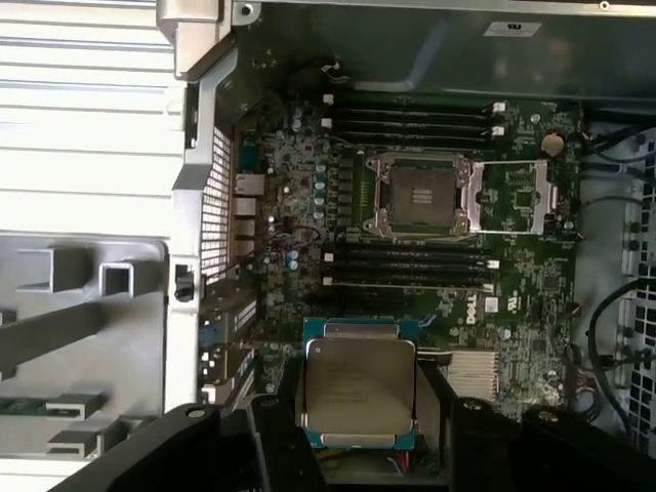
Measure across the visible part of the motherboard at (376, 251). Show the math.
Actual size ≈ 30.4 cm
Edges: (238, 244), (574, 261)
Apparent size = √((574 − 238)² + (261 − 244)²) = 336 px
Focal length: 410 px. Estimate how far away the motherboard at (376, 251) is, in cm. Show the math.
Depth = focal length × actual size ÷ apparent size = 410 × 30.4 ÷ 336 = 37.1 cm
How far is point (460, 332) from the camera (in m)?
0.368
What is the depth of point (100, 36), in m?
0.380
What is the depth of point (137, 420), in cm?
38.1
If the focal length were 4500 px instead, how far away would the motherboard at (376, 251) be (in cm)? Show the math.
Depth = focal length × actual size ÷ apparent size = 4500 × 30.4 ÷ 336 = 407.1 cm
